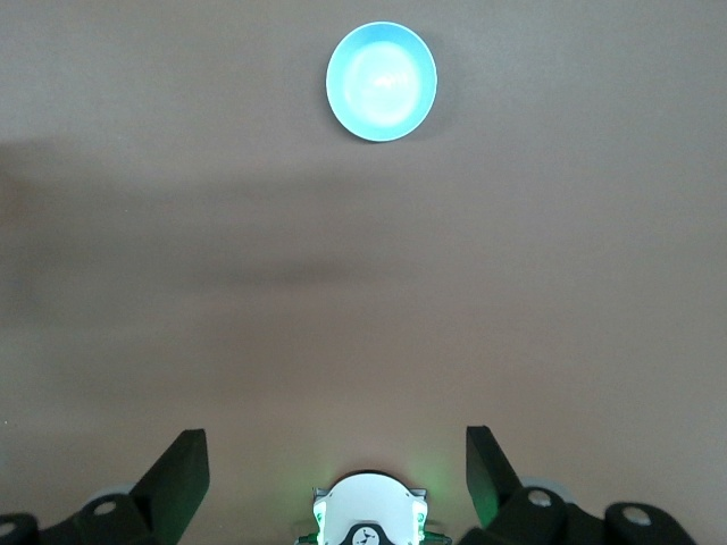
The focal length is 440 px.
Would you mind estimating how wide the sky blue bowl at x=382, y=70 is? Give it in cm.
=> 12.0 centimetres
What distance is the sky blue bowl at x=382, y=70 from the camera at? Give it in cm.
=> 49.9 centimetres
